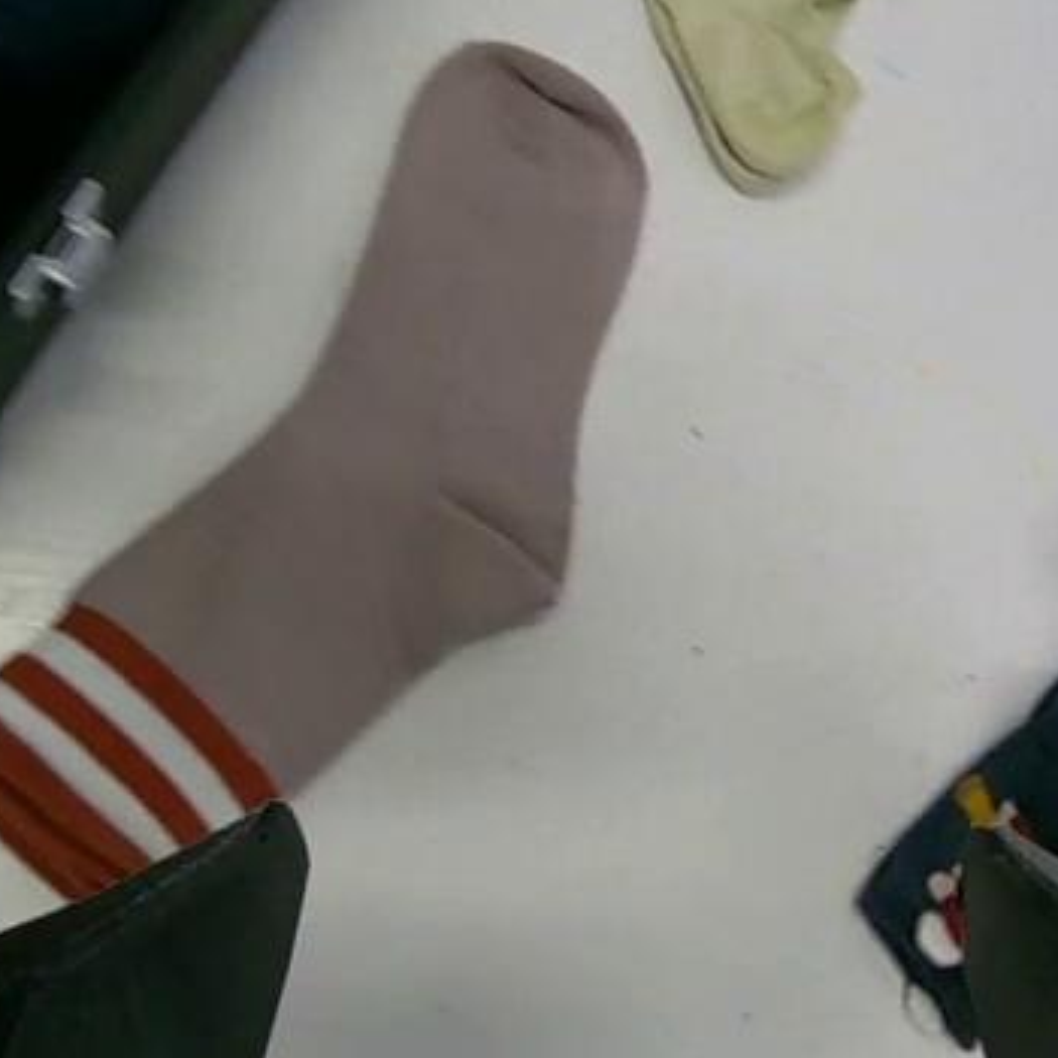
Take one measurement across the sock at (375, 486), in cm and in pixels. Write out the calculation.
Physical span ≈ 28.4 cm
Edges: (58, 888), (637, 155)
Apparent span = √((637 - 58)² + (888 - 155)²) = 934 px
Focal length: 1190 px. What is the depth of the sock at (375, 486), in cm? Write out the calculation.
Distance from the camera = focal length · physical span / apparent span = 1190 · 28.4 / 934 = 36.2 cm
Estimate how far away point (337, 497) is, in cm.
33.7
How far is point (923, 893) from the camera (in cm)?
43.3
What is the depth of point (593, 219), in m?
0.383
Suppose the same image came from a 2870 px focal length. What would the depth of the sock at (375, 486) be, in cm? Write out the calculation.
Distance from the camera = focal length · physical span / apparent span = 2870 · 28.4 / 934 = 87.3 cm
